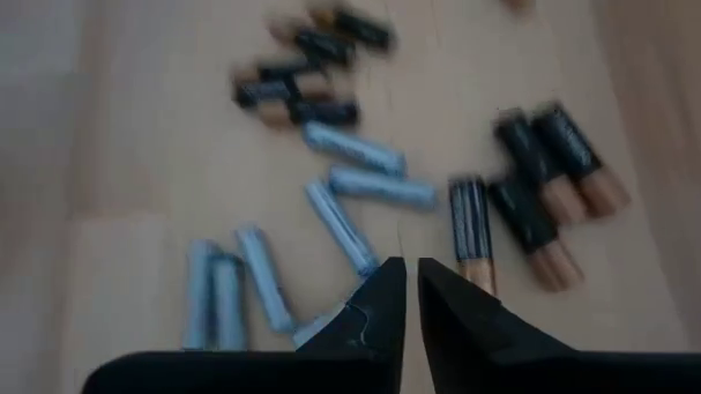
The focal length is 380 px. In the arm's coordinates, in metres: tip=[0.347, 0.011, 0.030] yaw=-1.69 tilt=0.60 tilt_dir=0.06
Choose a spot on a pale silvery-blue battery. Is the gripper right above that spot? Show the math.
Pale silvery-blue battery: pixel (358, 183)
Going straight down, the gripper lands at: (411, 280)
Gap right in the picture ≈ -0.021 m
Gap up in the picture ≈ 0.038 m
Picture right, in the arm's axes = (cos(yaw), sin(yaw)) = (cos(-1.69), sin(-1.69)) = (-0.119, -0.993)
Picture up, in the arm's axes = (-sin(yaw), cos(yaw)) = (0.993, -0.119)
Move = gap right × picture right + gap up × picture up = -0.021 × (-0.119, -0.993) + 0.038 × (0.993, -0.119) = (0.040, 0.016) m
New position = tip + move = (0.347, 0.011) + (0.040, 0.016) = (0.387, 0.027) m
Length of the move = √(0.040² + 0.016²) = 0.043 m
Lined up (within 0.02 m)? 0.043 ≥ 0.02, so no
